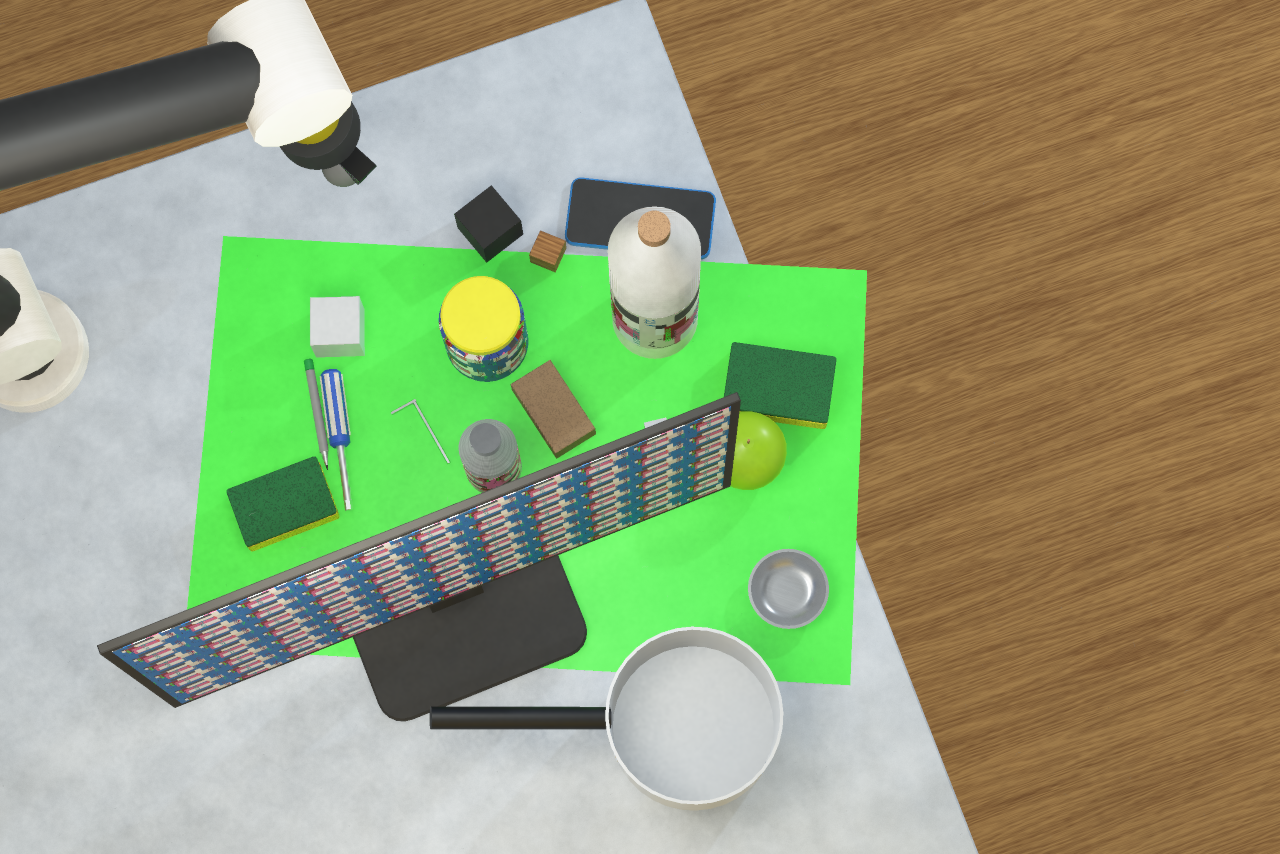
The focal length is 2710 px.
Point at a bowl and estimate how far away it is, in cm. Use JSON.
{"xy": [788, 588], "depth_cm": 270.1}
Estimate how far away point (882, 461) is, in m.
3.58
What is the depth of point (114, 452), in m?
2.74
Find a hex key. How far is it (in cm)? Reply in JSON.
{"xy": [426, 424], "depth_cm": 274.2}
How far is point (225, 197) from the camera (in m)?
2.80
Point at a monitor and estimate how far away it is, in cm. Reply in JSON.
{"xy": [444, 580], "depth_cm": 250.8}
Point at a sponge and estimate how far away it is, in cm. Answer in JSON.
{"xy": [282, 503], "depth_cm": 269.6}
